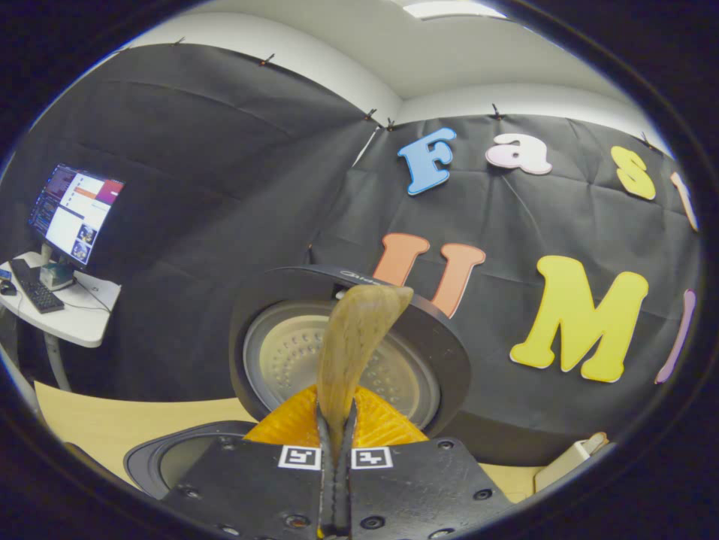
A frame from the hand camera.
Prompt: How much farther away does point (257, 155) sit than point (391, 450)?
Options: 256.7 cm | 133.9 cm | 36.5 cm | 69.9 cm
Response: 69.9 cm

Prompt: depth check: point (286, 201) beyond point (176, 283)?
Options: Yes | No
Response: Yes

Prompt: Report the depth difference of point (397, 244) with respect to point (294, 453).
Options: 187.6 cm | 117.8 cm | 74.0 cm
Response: 74.0 cm

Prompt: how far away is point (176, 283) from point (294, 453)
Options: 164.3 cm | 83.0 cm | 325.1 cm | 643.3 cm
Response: 83.0 cm

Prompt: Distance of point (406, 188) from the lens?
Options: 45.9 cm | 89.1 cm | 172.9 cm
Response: 89.1 cm

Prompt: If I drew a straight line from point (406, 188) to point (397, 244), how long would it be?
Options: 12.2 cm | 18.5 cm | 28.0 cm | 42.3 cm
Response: 28.0 cm

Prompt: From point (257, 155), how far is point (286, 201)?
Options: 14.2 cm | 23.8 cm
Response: 23.8 cm

